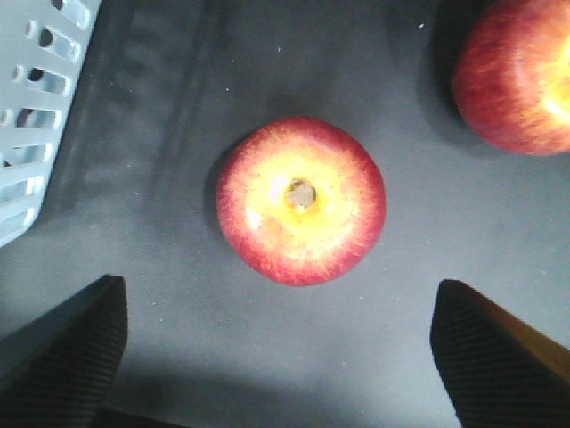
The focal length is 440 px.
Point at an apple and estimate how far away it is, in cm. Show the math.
Pixel: (301, 196)
Edge pixels: (242, 142), (359, 260)
Span in pixels = √((359 - 242)² + (260 - 142)²) = 166 px
True span ≈ 7.6 cm
Distance = focal length × true span / span in pixels = 440 × 7.6 / 166 = 20.1 cm
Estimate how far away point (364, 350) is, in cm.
26.9
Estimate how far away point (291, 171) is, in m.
0.186
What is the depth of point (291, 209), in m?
0.187
